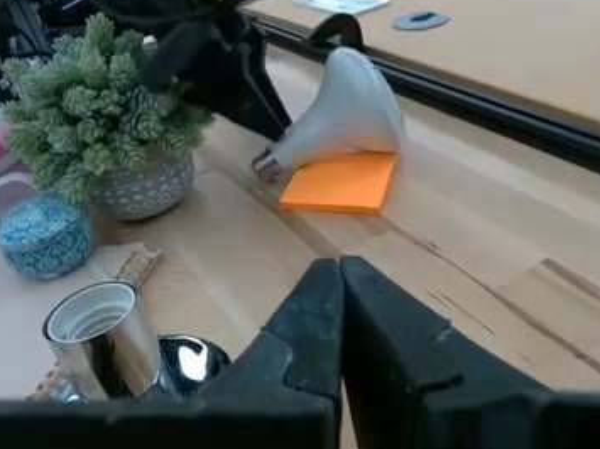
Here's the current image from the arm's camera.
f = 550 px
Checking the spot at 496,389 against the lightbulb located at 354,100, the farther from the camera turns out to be the lightbulb located at 354,100.
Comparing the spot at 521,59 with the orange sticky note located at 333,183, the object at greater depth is the spot at 521,59.
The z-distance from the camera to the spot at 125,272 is 36.1 cm.
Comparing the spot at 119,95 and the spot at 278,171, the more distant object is the spot at 278,171.
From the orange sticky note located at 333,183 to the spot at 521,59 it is 29.1 cm.
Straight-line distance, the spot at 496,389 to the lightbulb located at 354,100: 36.2 cm.
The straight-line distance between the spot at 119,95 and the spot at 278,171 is 13.4 cm.
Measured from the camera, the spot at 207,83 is 39.8 cm away.
